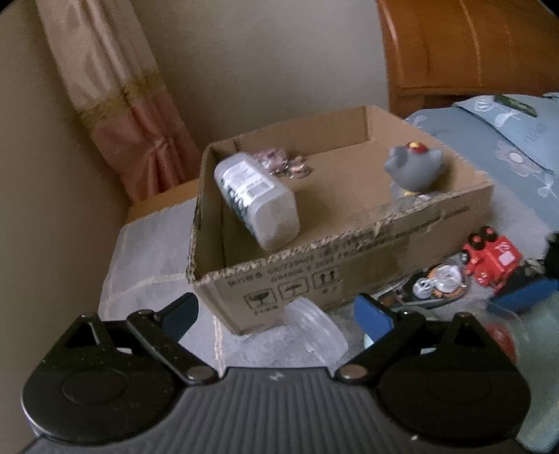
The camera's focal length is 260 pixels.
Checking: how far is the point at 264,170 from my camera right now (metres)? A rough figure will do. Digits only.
0.23
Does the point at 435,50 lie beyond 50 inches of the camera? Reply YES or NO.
NO
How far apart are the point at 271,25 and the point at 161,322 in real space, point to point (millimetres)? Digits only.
905
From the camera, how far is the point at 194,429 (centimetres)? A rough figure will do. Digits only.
4
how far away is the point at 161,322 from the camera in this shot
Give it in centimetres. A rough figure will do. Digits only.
10
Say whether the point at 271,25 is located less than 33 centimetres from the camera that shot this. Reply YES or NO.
NO
